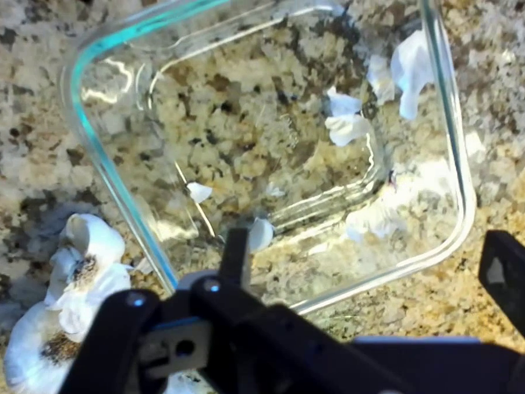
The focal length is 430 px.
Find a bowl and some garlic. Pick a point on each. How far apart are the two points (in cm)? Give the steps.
Bowl: pixel (206, 83), depth ≈ 23.7 cm
Garlic: pixel (410, 59), depth ≈ 24.8 cm
Offset in the image plane ≈ 11.8 cm
Depth offset = 24.8 - 23.7 = 1.1 cm
Straight-line distance = √(offset in the image plane² + depth offset²) = √(11.8² + 1.1²) = 11.9 cm
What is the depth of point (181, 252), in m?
0.275
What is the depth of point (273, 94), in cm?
24.5
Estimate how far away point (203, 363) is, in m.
0.116
